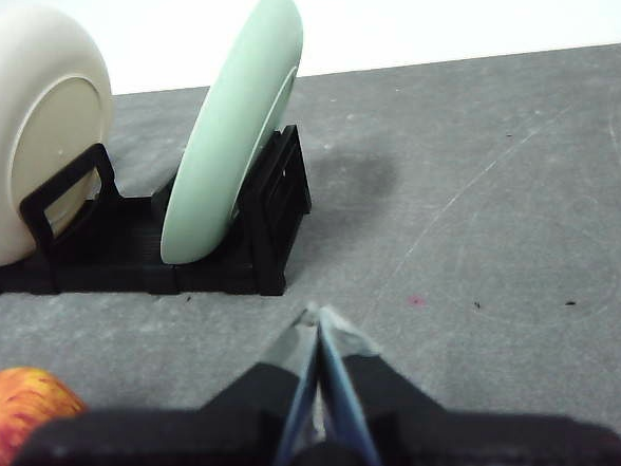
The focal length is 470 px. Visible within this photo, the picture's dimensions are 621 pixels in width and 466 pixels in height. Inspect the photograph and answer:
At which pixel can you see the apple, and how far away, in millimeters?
(17, 418), 195 millimeters

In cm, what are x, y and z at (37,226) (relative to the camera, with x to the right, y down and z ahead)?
(-19.7, -0.5, 35.0)

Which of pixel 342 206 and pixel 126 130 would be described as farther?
pixel 126 130

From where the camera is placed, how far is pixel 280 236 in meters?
0.34

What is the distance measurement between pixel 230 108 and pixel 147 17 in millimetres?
611

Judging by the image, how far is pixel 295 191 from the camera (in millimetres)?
383

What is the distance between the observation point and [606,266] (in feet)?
0.98

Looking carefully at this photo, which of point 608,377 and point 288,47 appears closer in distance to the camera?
point 608,377

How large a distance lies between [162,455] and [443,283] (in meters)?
0.28

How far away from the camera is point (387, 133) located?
1.716 ft

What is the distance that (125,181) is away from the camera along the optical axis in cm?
52.8

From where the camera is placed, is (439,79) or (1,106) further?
(439,79)

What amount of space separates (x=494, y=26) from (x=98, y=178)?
55.5cm

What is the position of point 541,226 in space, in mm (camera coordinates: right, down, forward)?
(167, -5, 343)

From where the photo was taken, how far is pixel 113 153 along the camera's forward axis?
0.60 m

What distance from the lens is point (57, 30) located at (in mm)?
327

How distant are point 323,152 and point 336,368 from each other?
42.9 cm

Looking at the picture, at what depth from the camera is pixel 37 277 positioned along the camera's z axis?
0.37 meters
